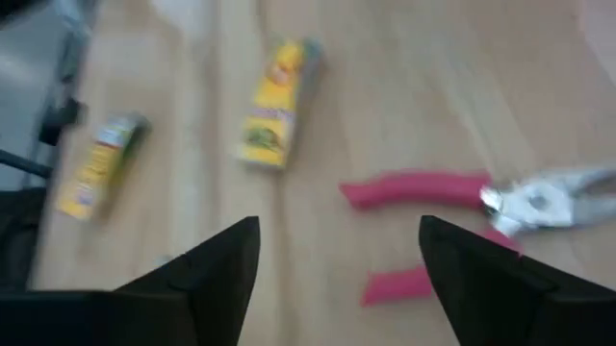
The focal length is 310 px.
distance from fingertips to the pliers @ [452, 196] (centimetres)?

7.4 cm.

